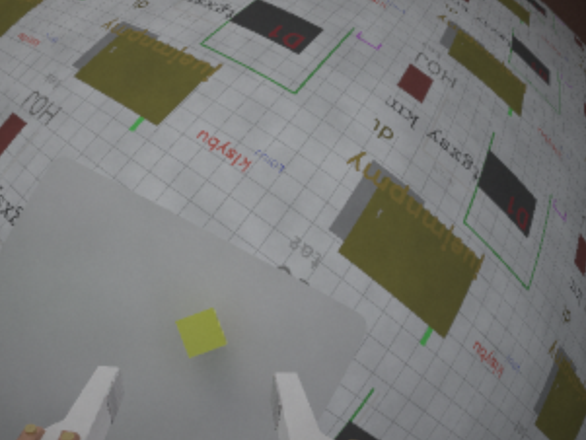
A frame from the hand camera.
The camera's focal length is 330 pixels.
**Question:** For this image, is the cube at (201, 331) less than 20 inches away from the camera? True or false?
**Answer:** True

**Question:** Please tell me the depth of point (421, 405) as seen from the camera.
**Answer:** ~9.2 inches

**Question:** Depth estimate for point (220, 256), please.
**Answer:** ~9.3 inches

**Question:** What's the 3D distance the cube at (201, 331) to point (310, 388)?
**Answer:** ~3.7 inches

